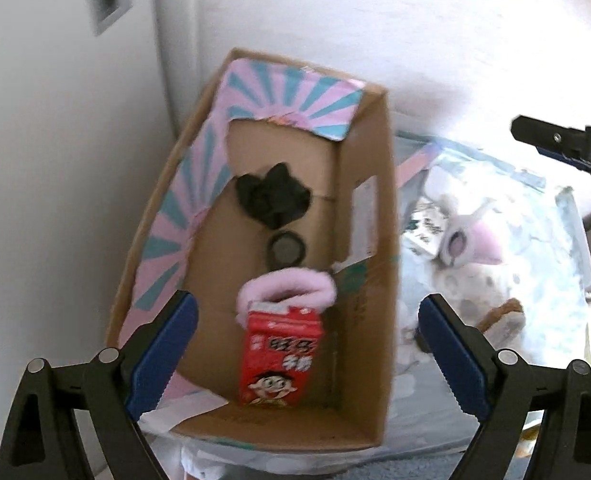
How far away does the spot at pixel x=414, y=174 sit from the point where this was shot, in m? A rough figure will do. 0.38 m
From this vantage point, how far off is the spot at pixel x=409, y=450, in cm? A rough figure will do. 24 cm
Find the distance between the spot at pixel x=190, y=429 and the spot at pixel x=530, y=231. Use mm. 527 mm
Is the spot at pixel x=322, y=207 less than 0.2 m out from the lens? No
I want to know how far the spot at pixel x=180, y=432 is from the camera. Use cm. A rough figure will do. 14 cm
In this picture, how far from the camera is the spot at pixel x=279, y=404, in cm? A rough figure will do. 22 cm
